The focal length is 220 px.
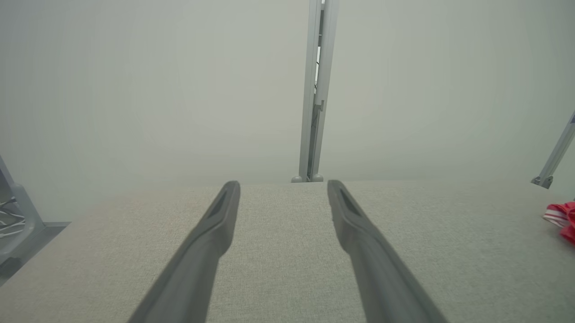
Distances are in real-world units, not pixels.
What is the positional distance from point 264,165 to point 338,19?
0.493 metres

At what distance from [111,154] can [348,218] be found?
88.4 cm

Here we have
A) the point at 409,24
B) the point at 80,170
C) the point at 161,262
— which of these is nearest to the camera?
the point at 161,262

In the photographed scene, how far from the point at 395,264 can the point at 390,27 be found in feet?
2.467

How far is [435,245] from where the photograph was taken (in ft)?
1.018

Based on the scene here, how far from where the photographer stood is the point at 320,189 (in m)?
0.466

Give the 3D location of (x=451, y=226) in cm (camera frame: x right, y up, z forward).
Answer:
(26.7, -9.7, 35.1)

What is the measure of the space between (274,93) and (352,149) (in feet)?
1.104

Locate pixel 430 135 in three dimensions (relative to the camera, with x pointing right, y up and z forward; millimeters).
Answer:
(507, 116, 774)

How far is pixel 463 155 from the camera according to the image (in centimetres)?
81.8

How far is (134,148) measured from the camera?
713mm

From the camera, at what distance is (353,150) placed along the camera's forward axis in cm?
78.8

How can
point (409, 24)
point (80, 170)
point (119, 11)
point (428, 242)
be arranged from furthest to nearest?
point (80, 170), point (409, 24), point (119, 11), point (428, 242)

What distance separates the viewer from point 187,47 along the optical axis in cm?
59.9

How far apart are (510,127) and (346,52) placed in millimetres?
688

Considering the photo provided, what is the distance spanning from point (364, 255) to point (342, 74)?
69.6 cm

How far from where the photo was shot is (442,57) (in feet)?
2.173

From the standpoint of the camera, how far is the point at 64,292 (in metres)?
0.236

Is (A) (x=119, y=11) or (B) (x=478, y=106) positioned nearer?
(A) (x=119, y=11)

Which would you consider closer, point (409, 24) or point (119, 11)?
point (119, 11)

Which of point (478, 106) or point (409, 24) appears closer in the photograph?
point (409, 24)

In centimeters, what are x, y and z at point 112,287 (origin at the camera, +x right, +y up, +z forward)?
(-20.4, -13.9, 24.3)

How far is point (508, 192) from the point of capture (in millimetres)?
481
